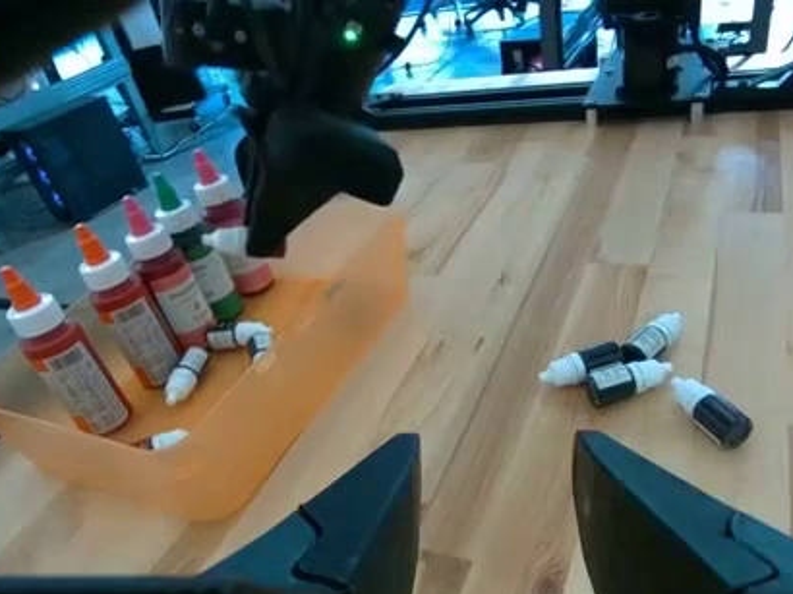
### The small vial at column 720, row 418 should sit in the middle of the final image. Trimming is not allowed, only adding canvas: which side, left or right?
right

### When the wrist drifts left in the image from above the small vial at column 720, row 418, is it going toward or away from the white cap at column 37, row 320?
toward

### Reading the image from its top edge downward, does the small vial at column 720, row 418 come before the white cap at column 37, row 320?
no

